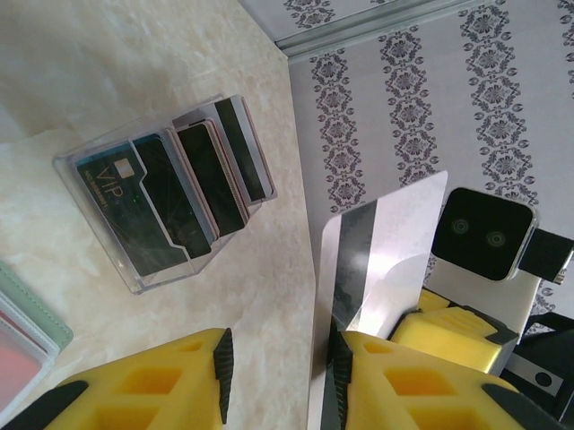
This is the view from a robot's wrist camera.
### how much distance between gripper fingers and the frontmost dark card near [112, 174]
I need it in m. A rough figure will do. Just the number.
0.17

